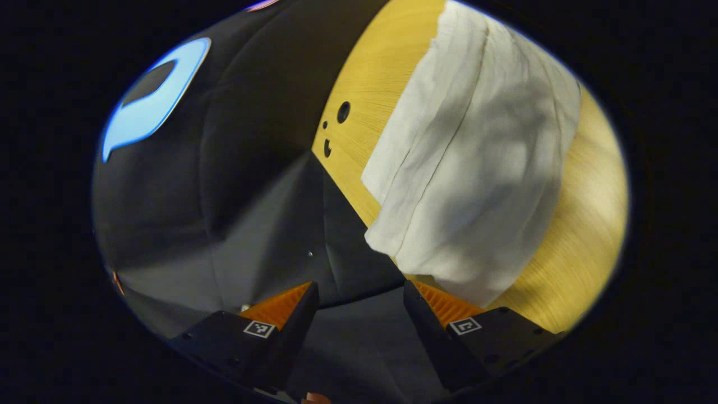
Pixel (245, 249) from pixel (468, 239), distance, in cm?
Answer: Looks like 48.1 centimeters.
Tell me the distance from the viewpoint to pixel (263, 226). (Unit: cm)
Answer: Around 41.8 centimeters.
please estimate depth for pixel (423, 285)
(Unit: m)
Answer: It's roughly 0.124 meters from the lens.
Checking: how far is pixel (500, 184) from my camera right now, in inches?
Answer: 3.9 inches, roughly.
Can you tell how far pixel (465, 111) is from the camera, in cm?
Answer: I'd estimate 11.7 centimeters.
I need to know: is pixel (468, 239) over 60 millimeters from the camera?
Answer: Yes
